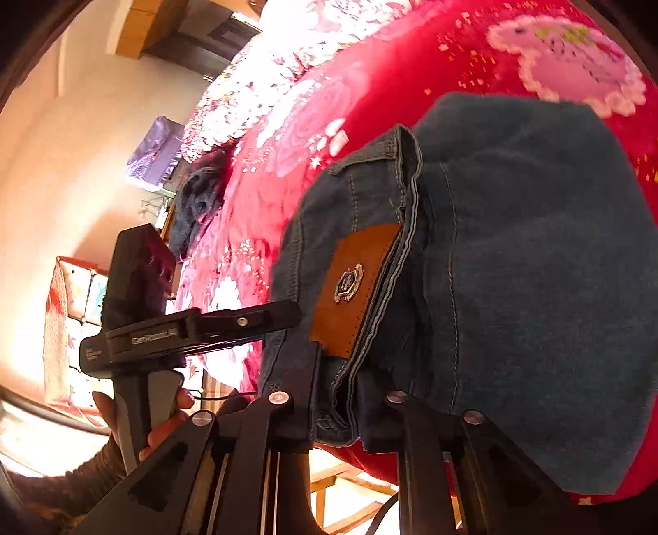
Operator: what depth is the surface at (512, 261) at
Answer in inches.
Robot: ~4in
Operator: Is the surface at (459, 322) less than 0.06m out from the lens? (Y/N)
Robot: N
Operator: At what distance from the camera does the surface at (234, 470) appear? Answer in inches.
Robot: ~2in
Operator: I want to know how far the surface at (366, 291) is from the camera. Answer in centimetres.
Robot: ~12cm
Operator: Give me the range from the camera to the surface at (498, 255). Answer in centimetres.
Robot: ~11cm
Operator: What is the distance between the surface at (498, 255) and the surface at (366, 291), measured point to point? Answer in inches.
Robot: ~3in
